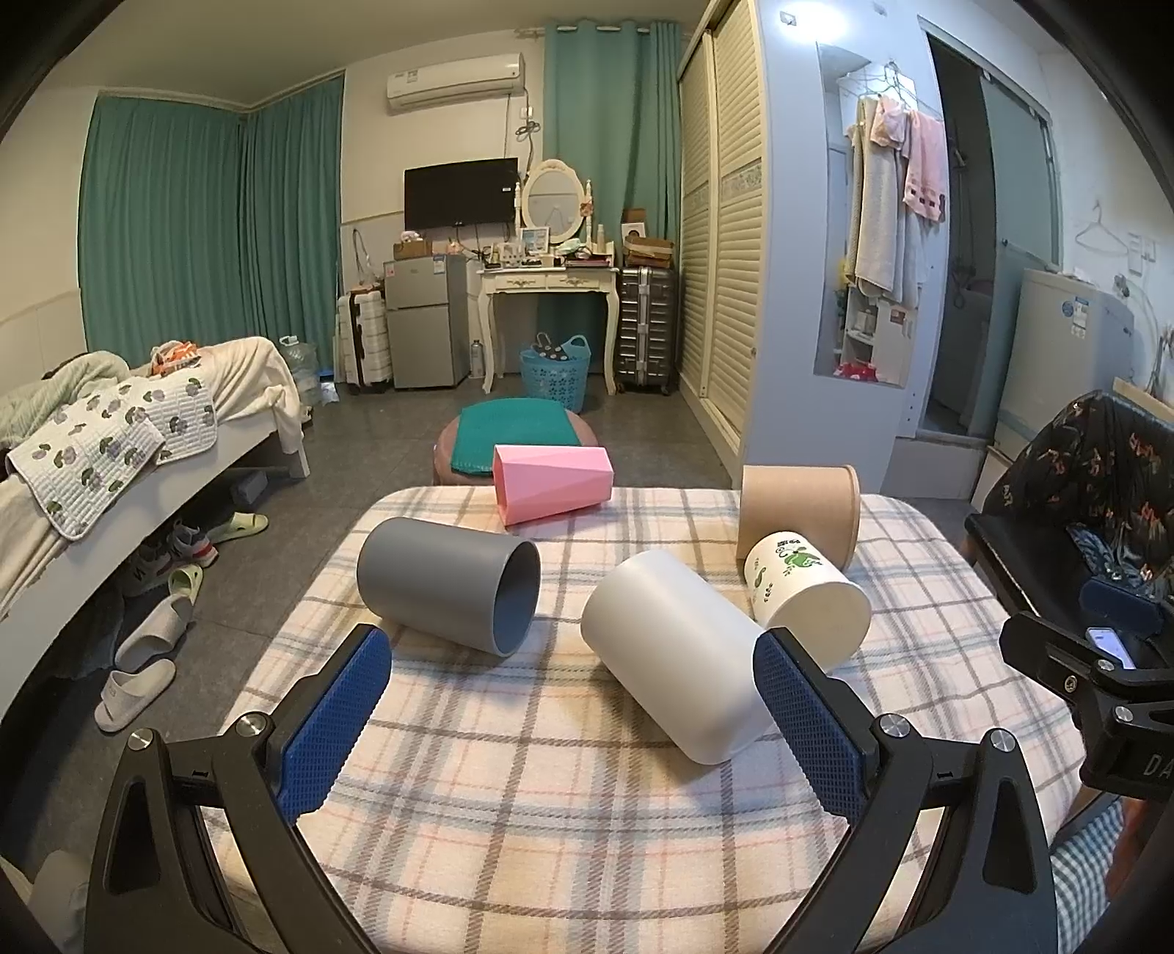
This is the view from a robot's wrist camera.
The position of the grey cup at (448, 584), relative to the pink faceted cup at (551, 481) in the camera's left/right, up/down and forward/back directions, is 51mm to the left, 62mm down and 137mm back.
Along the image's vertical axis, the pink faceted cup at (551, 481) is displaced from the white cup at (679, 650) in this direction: up.
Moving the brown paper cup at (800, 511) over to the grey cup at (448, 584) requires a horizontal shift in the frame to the left.
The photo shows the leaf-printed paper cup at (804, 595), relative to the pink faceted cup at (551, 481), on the right.
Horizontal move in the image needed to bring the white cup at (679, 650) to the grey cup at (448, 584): left.
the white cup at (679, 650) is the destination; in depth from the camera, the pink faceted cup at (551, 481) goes closer
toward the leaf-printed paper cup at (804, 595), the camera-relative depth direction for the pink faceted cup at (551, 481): closer
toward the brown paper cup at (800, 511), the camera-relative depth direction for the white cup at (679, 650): farther
